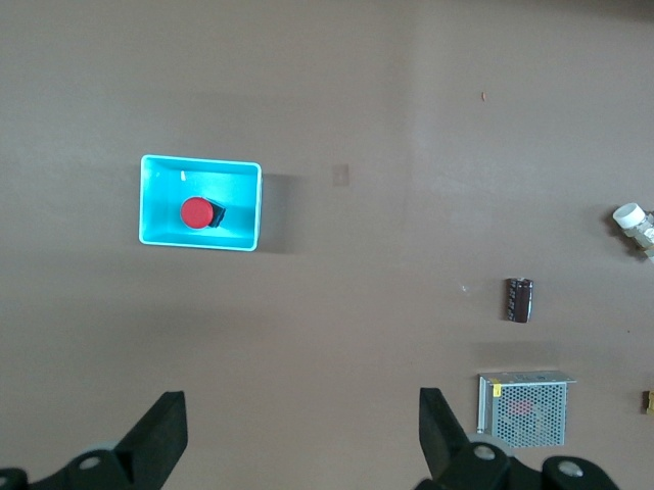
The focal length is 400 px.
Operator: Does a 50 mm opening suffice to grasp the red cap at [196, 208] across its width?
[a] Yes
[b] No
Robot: a
